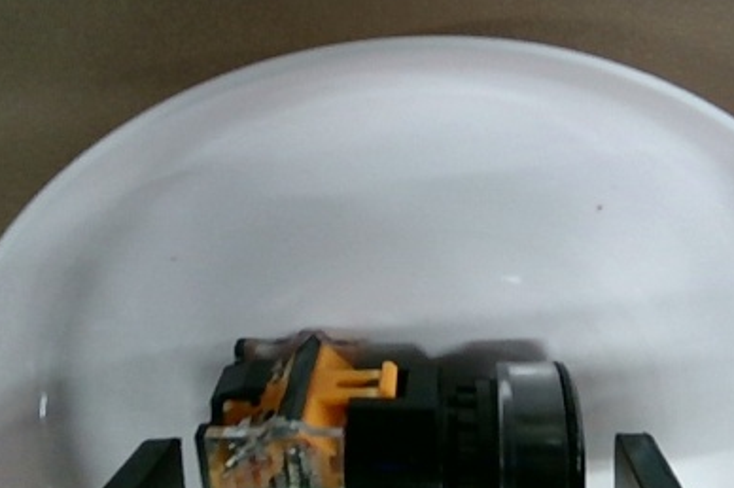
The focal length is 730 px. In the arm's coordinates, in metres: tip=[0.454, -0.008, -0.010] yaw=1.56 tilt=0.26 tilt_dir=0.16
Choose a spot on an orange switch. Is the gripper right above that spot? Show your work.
Orange switch: at (386, 458)
Where the gripper would land: (398, 449)
Gap right in the image ~ 0.000 m
Gap up in the image ~ 0.026 m
Image right, in the arm's axes = (cos(yaw), sin(yaw)) = (cos(1.56), sin(1.56)) = (0.011, 1.000)
Image up, in the arm's axes = (-sin(yaw), cos(yaw)) = (-1.000, 0.011)
Move = gap right * image right + gap up * image up = 0.000 * (0.011, 1.000) + 0.026 * (-1.000, 0.011) = (-0.026, 0.000) m
Goal = tip + move = (0.454, -0.008) + (-0.026, 0.000) = (0.428, -0.008) m
Length of the move = sqrt((-0.026)**2 + 0.000**2) = 0.026 m
Lined up (within 0.02 m)? 0.026 >= 0.02, so no
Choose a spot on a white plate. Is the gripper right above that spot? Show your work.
White plate: at (443, 201)
Where the gripper would land: (398, 449)
Gap right in the image ~ 0.011 m
Gap up in the image ~ 0.062 m
Image right, in the arm's axes = (cos(yaw), sin(yaw)) = (cos(1.56), sin(1.56)) = (0.011, 1.000)
Image up, in the arm's axes = (-sin(yaw), cos(yaw)) = (-1.000, 0.011)
Move = gap right * image right + gap up * image up = 0.011 * (0.011, 1.000) + 0.062 * (-1.000, 0.011) = (-0.062, 0.012) m
Goal = tip + move = (0.454, -0.008) + (-0.062, 0.012) = (0.392, 0.004) m
Length of the move = sqrt((-0.062)**2 + 0.012**2) = 0.063 m
Lined up (within 0.02 m)? 0.063 >= 0.02, so no
